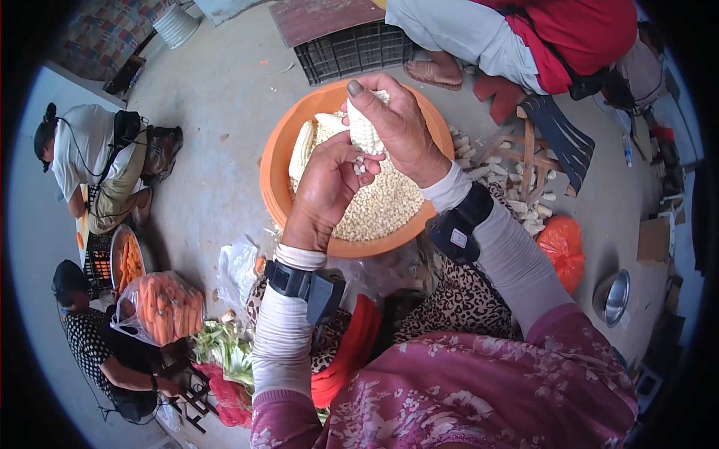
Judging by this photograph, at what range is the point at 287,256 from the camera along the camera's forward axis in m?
0.24

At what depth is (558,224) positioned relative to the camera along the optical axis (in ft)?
1.98

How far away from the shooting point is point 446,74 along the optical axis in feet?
2.24

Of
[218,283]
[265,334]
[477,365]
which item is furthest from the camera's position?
[218,283]

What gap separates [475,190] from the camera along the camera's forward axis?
23.0cm

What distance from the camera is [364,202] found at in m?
0.67

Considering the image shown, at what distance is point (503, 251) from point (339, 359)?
0.30 meters

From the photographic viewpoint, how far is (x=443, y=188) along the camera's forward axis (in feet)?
0.76

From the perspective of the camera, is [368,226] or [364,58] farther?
[364,58]

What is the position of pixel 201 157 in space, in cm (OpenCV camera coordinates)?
(-72.6, -27.9, 83.7)

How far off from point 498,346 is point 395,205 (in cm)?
47.2

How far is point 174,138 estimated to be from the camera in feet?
2.76

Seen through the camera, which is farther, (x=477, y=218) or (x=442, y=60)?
(x=442, y=60)

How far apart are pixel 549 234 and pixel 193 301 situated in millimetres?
1375

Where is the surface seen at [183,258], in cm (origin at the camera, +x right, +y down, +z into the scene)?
(-80.9, 18.1, 80.8)

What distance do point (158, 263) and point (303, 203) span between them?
3.706 ft

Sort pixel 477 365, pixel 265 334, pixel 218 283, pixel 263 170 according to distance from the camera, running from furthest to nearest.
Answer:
pixel 218 283 > pixel 263 170 > pixel 265 334 > pixel 477 365

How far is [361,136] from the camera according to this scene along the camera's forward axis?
0.24m

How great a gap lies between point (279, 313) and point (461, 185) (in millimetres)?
251

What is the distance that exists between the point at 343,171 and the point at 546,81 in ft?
1.93

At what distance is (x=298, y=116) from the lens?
0.61 m

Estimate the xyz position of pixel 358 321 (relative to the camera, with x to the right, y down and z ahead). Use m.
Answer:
(-0.006, 0.203, 0.423)

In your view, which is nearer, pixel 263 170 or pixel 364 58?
pixel 263 170
